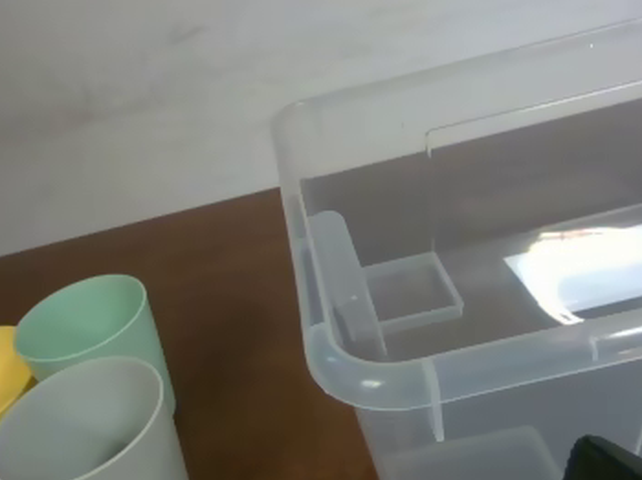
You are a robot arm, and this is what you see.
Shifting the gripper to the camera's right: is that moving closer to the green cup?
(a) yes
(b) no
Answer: b
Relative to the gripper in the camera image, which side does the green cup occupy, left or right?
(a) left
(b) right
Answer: a
